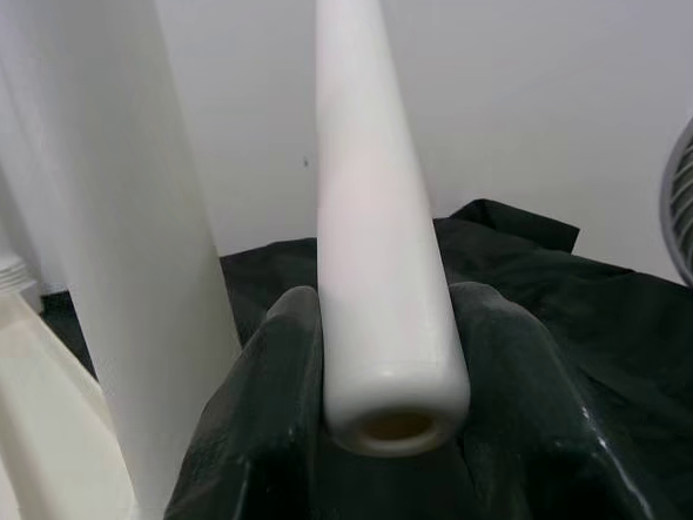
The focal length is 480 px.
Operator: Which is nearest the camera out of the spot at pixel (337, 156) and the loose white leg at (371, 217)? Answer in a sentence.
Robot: Between the spot at pixel (337, 156) and the loose white leg at (371, 217), the one more in the foreground is the loose white leg at (371, 217).
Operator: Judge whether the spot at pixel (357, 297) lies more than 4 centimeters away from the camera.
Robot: yes
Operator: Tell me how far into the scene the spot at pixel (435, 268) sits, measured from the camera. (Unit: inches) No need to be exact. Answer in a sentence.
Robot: From the viewpoint of this photo, the spot at pixel (435, 268) is 3 inches away.
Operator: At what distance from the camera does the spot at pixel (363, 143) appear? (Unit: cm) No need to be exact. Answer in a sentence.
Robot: Seen from the camera, the spot at pixel (363, 143) lies at a depth of 12 centimeters.
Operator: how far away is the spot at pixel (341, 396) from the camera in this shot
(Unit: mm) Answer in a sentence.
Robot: The camera sees the spot at pixel (341, 396) at a depth of 73 millimeters.
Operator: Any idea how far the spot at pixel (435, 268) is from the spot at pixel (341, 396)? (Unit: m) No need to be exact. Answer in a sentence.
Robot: In the real scene, the spot at pixel (435, 268) and the spot at pixel (341, 396) are separated by 0.03 meters, point to point.
